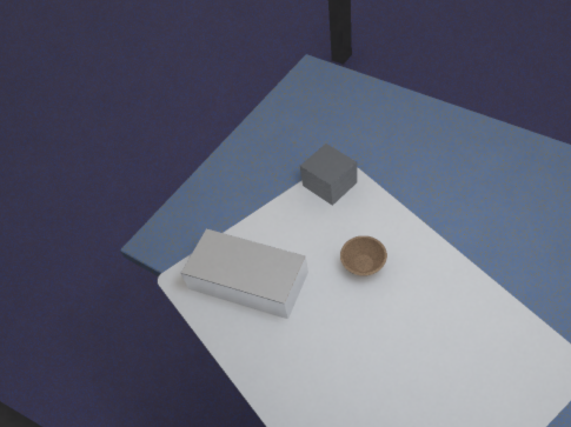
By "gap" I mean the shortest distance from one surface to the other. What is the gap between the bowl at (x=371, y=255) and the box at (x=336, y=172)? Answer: Around 10 cm
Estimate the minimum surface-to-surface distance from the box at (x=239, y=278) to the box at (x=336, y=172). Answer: Around 15 cm
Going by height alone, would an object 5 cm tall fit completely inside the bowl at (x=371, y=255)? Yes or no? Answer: No
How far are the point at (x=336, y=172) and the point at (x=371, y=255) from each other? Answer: Around 17 cm
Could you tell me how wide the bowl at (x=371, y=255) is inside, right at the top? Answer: Around 7 cm
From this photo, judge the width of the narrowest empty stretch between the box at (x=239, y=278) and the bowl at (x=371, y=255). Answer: Around 6 cm
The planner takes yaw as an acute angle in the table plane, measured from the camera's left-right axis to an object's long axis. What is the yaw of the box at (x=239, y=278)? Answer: Around 22°
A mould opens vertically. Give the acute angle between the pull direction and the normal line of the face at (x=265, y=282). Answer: Around 0°
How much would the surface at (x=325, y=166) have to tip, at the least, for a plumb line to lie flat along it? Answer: Around 90°
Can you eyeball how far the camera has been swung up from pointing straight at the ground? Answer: Around 38°
